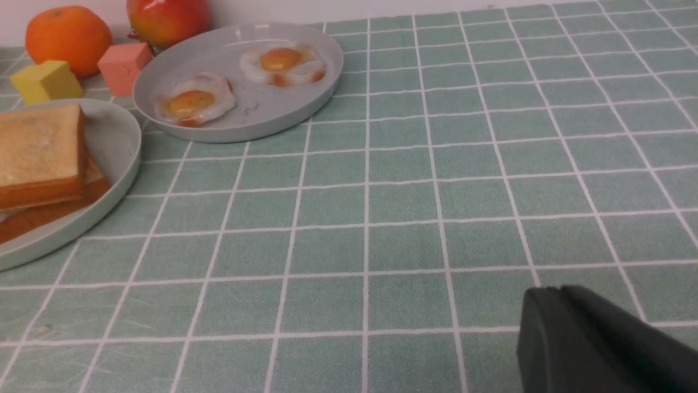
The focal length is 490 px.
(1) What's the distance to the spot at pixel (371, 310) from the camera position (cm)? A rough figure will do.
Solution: 27 centimetres
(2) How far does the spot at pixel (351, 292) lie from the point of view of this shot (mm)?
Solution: 283 millimetres
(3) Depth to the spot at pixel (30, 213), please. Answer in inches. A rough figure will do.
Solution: 13 inches
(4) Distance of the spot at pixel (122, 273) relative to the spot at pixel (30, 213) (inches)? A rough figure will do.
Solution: 3 inches
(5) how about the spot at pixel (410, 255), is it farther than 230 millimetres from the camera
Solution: Yes
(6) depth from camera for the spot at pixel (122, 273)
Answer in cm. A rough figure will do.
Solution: 31 centimetres
